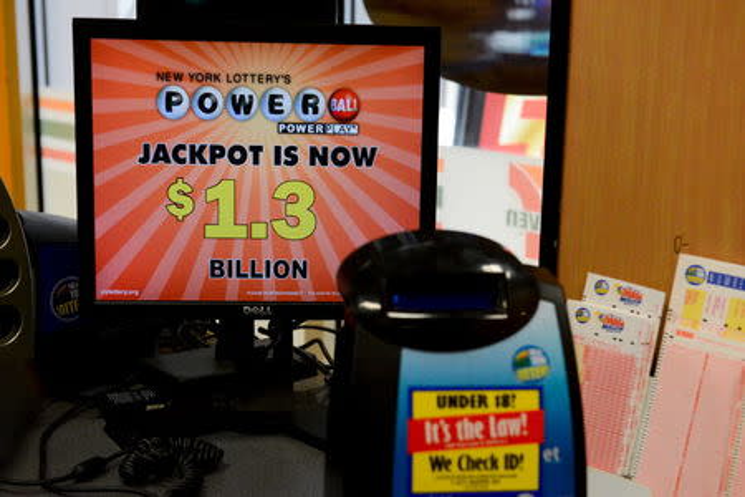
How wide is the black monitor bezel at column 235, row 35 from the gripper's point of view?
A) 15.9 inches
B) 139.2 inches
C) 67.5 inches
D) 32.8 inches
A
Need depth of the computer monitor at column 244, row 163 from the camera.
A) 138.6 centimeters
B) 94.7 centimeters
A
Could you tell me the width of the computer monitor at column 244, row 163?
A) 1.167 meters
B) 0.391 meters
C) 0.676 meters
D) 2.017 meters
B
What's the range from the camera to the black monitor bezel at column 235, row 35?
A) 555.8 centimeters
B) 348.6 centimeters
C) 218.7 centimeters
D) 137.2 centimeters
D
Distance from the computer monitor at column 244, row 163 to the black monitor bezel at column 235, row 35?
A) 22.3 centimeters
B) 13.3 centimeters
B
